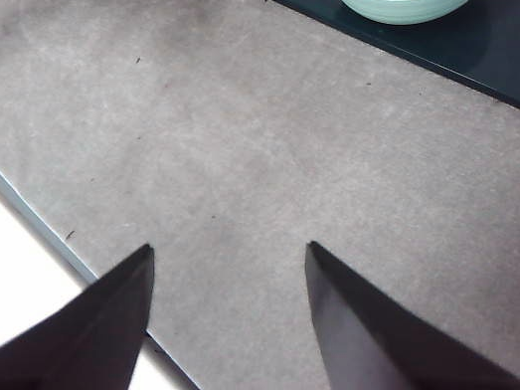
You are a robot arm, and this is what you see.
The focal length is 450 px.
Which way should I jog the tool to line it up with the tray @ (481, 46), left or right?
right
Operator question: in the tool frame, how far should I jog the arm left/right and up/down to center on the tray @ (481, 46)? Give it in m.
0.167 to the right / 0.028 up
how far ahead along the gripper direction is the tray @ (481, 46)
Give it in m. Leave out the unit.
0.198
